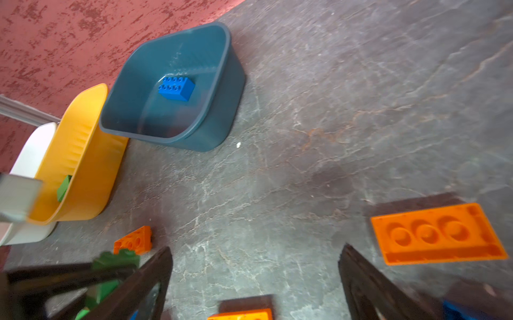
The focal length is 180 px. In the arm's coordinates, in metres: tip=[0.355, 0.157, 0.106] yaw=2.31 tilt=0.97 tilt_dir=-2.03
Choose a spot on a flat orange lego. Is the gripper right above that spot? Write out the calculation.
Flat orange lego: pixel (435, 232)
Going straight down, the gripper lands at: (298, 248)
Gap right in the image: about 0.101 m
Gap up in the image: about 0.010 m
Image right, in the arm's axes = (cos(yaw), sin(yaw)) = (cos(2.31), sin(2.31)) = (-0.674, 0.739)
Image up, in the arm's axes = (-sin(yaw), cos(yaw)) = (-0.739, -0.674)
Move = gap right * image right + gap up * image up = 0.101 * (-0.674, 0.739) + 0.010 * (-0.739, -0.674) = (-0.075, 0.068) m
Target = tip + move = (0.355, 0.157) + (-0.075, 0.068) = (0.280, 0.225) m
Distance to move = sqrt((-0.075)^2 + 0.068^2) = 0.101 m
Lined up (within 0.02 m)? 0.101 >= 0.02, so no
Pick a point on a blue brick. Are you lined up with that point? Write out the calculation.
Blue brick: pixel (176, 87)
Going straight down, the gripper lands at: (298, 248)
Gap right in the image: about -0.171 m
Gap up in the image: about 0.229 m
Image right, in the arm's axes = (cos(yaw), sin(yaw)) = (cos(2.31), sin(2.31)) = (-0.674, 0.739)
Image up, in the arm's axes = (-sin(yaw), cos(yaw)) = (-0.739, -0.674)
Move = gap right * image right + gap up * image up = -0.171 * (-0.674, 0.739) + 0.229 * (-0.739, -0.674) = (-0.054, -0.281) m
Target = tip + move = (0.355, 0.157) + (-0.054, -0.281) = (0.301, -0.124) m
Distance to move = sqrt((-0.054)^2 + (-0.281)^2) = 0.286 m
Lined up (within 0.02 m)? 0.286 >= 0.02, so no
